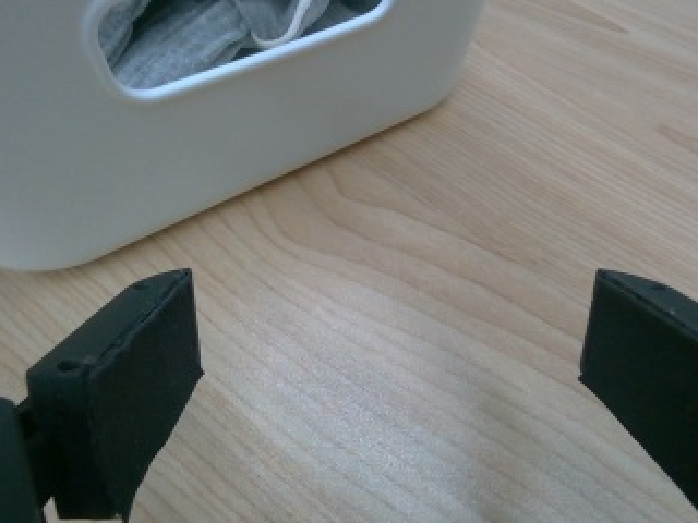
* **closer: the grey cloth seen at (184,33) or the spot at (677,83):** the grey cloth seen at (184,33)
